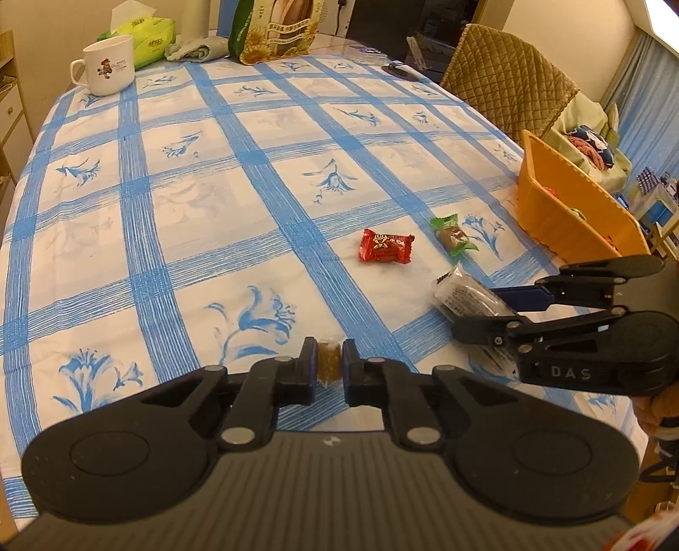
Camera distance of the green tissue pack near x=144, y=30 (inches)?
Roughly 15 inches.
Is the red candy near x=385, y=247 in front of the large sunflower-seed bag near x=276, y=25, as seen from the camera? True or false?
true
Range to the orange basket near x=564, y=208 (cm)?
That's 25 centimetres.
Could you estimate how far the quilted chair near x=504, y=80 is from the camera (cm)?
The depth is 77 centimetres.
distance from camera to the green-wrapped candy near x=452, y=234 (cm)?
Looks like 26 centimetres.
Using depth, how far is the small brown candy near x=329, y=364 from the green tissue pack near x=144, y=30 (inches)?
Roughly 25 inches in a straight line.
